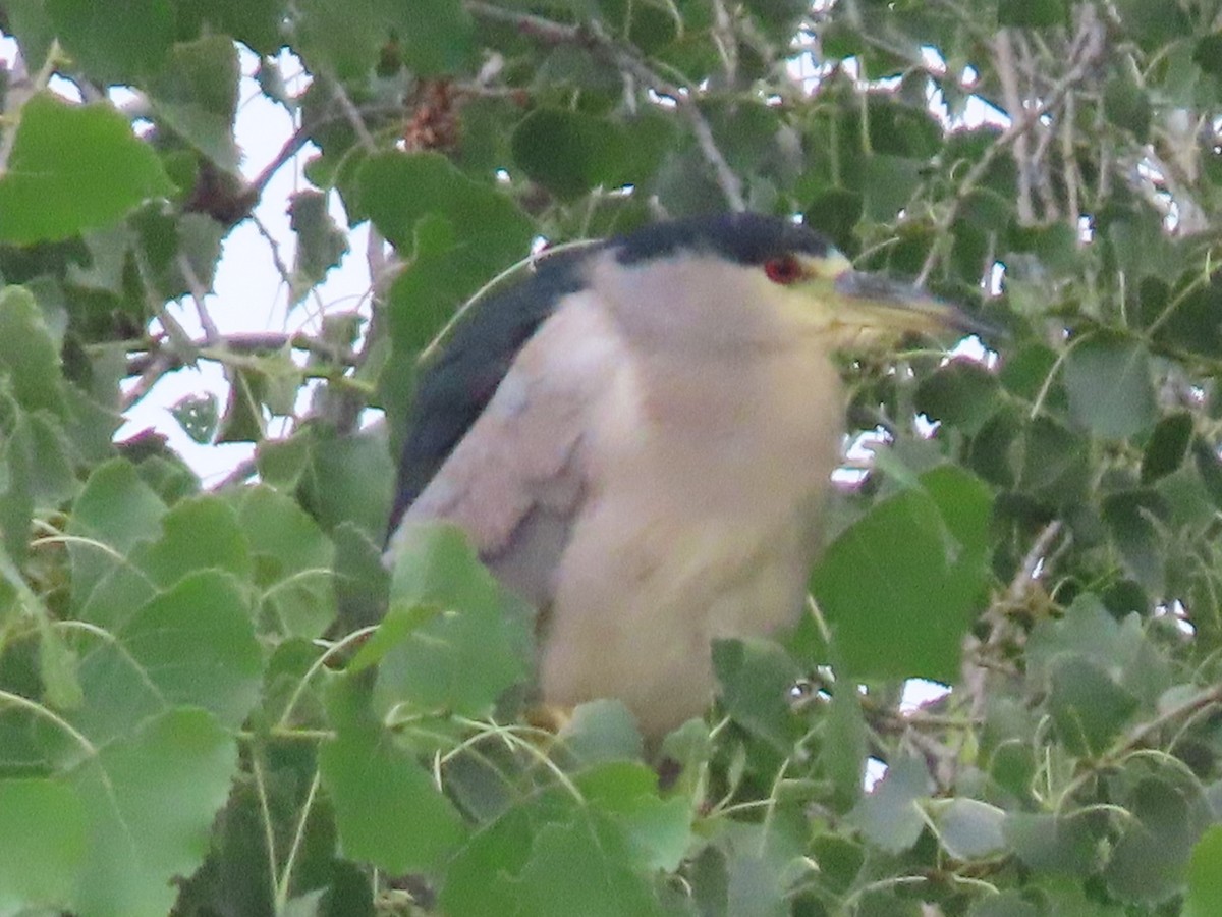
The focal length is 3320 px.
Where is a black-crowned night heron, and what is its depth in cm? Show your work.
Position in the image: (649, 444)
Edges: (542, 698), (795, 224)
Size in pixels = √((795 − 542)² + (698 − 224)²) = 537 px
Real size ≈ 25.0 cm
Depth = focal length × real size ÷ size in pixels = 3320 × 25.0 ÷ 537 = 154.6 cm
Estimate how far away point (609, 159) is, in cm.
148.2
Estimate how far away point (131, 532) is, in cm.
109.9
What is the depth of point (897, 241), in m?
1.577
